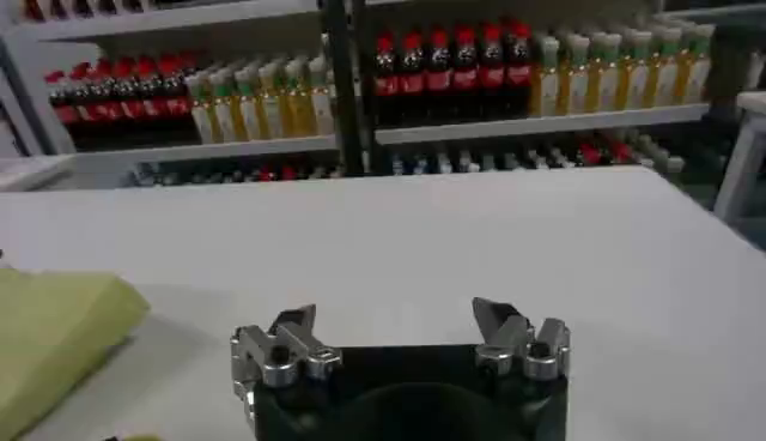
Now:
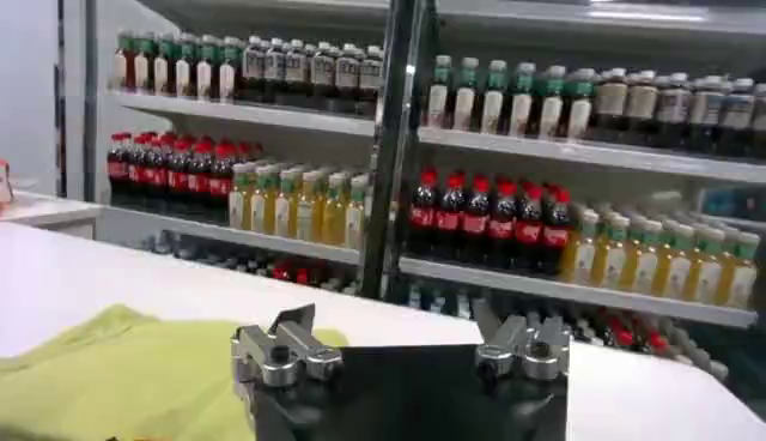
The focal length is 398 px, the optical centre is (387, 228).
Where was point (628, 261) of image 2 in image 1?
[591, 82]
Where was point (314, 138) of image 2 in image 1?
[255, 27]
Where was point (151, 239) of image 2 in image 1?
[131, 175]
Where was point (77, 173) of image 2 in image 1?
[24, 126]
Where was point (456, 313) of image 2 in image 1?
[438, 170]
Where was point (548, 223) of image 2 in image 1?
[511, 62]
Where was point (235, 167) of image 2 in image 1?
[187, 80]
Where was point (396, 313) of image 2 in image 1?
[382, 182]
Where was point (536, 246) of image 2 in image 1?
[502, 88]
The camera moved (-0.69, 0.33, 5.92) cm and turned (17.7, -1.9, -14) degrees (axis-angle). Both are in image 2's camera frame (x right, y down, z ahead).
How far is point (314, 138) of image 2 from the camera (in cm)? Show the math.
Same point in image 1: (255, 27)
Lens distortion: small
Without the rotation = (255, 27) rotated by (-17.7, 1.9, 14) degrees = (315, 144)
Parallax in y = 144 − 138 = 6 px, too small to triangulate
Depth ≈ 140.8 cm
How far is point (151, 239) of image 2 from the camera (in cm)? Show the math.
Same point in image 1: (131, 175)
Lens distortion: small
Without the rotation = (131, 175) rotated by (-17.7, 1.9, 14) degrees = (158, 240)
Parallax in x = 158 − 151 = 7 px, too small to triangulate
Depth ≈ 147.0 cm
